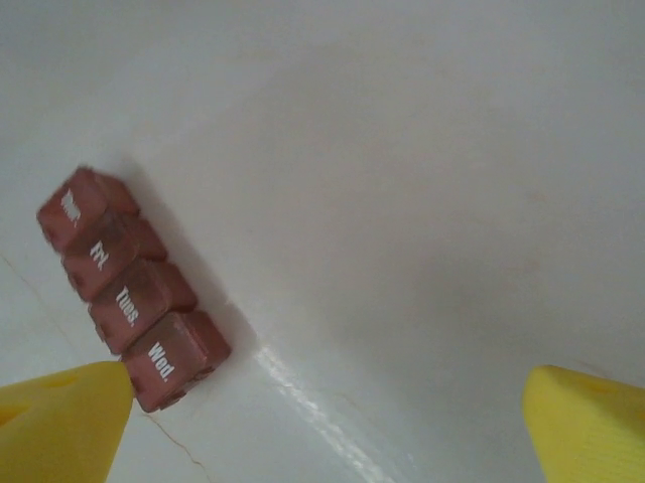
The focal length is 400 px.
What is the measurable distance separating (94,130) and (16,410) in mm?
180

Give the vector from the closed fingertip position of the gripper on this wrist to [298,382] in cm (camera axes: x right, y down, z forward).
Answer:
(-1.0, 2.5, 7.0)

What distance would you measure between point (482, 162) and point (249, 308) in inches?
4.45

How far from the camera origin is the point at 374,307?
0.158 meters

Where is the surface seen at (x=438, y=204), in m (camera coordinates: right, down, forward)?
(0.047, -0.014, 0.156)

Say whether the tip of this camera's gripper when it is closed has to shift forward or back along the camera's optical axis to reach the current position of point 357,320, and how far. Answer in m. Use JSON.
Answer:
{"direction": "forward", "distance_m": 0.065}

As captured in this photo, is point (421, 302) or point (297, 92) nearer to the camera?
point (421, 302)

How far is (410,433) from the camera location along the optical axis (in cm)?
14.9

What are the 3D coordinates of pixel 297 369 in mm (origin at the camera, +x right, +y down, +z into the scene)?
(-9, 53, 164)

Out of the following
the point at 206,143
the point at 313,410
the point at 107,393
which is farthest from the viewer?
the point at 206,143

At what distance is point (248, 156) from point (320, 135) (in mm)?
36

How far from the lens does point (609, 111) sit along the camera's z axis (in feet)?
0.464

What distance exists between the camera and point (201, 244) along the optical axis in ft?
0.607

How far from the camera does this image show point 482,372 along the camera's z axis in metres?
0.144

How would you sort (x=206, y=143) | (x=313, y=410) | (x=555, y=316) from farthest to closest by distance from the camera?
(x=206, y=143) > (x=313, y=410) > (x=555, y=316)

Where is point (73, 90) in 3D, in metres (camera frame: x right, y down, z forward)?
(-0.138, -0.084, 0.218)

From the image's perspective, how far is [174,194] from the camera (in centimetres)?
19.3

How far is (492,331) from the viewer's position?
14.6 cm

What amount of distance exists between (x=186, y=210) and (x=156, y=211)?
0.058 feet

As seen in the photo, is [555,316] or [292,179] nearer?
[555,316]

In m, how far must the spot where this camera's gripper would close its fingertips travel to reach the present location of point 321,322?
0.069

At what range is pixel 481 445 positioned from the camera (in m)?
0.142

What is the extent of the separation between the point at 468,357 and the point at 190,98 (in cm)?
17.2

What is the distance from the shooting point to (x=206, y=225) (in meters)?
0.185

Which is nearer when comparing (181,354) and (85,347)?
(181,354)

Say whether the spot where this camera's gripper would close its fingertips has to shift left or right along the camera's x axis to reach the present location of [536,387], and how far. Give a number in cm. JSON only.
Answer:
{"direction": "right", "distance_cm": 4.7}

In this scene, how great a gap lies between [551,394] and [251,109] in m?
0.160
